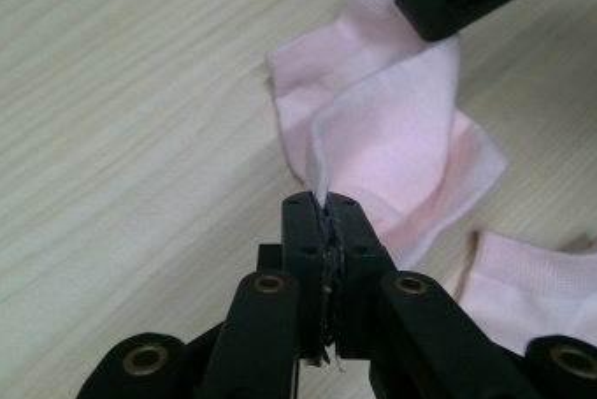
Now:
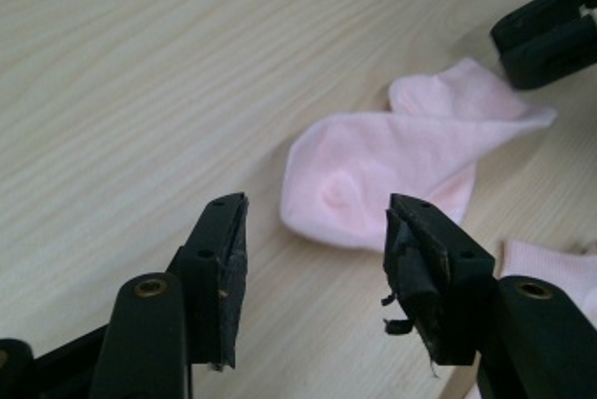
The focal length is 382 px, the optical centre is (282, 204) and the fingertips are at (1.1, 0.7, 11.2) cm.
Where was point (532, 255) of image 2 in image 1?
[510, 252]
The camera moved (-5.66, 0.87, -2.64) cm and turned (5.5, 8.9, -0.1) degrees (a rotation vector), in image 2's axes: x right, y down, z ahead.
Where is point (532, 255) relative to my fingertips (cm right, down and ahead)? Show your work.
Match in image 1: (510, 252)
Lens distortion: small
Without the rotation = (510, 252) rotated by (-5.5, -8.9, 0.1) degrees = (439, 285)
Disparity in x = 439 - 532 = -93 px
Pixels from centre = 439 - 282 = 157 px
Depth = (focal length * move right - pixels from centre * move ahead) / disparity = (382 * (-5.66) - 157 * (-2.64)) / (-93) = (-2162.12 - (-414.48)) / (-93) = -1747.64 / (-93) = 18.8 cm
Right of the camera ~ 12.5 cm
Down from the camera ~ 2.5 cm
From the fingertips = (right, down, depth) - fingertips = (12.5, 2.5, 18.8) - (1.1, 0.7, 11.2) = (11.4, 1.8, 7.6) cm
Between the fingers? no
